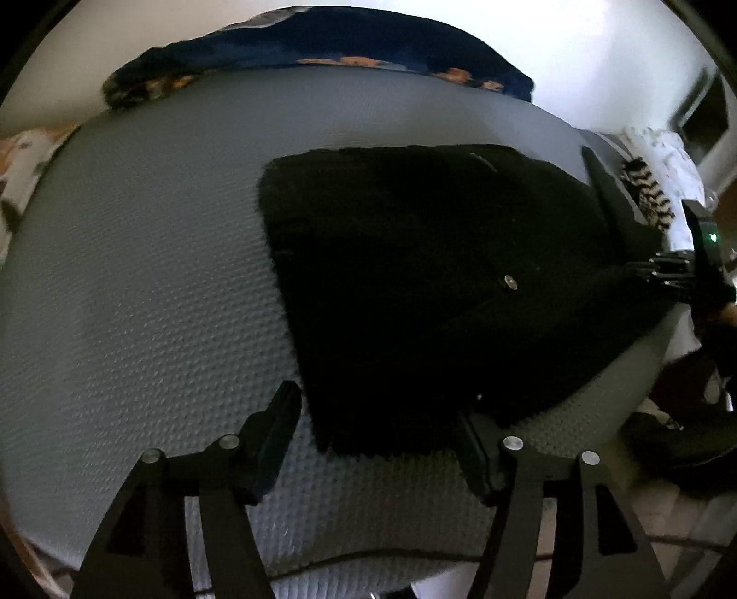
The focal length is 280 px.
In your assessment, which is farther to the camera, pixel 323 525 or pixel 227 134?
pixel 227 134

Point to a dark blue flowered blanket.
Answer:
(323, 51)

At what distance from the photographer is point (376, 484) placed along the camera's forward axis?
14.0cm

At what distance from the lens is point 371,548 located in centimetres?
12.2

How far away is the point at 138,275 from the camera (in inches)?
6.26

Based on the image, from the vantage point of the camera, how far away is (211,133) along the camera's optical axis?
22.9 centimetres

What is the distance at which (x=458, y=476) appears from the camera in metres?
0.148

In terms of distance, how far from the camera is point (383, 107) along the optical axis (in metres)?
0.301

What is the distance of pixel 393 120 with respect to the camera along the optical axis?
29.0cm

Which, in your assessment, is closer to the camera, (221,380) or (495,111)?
(221,380)

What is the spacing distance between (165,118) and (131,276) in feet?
0.819

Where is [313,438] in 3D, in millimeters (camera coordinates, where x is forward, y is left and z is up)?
(144, 30, -68)

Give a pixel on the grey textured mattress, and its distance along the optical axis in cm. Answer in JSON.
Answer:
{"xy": [138, 277], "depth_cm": 15.9}

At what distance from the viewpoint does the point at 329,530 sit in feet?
0.407

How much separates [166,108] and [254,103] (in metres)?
0.142

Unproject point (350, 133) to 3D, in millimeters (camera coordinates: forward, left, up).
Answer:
(261, 20, 190)

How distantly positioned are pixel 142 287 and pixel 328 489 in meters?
0.182

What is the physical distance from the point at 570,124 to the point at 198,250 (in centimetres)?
109.6

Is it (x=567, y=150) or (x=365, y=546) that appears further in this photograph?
(x=567, y=150)
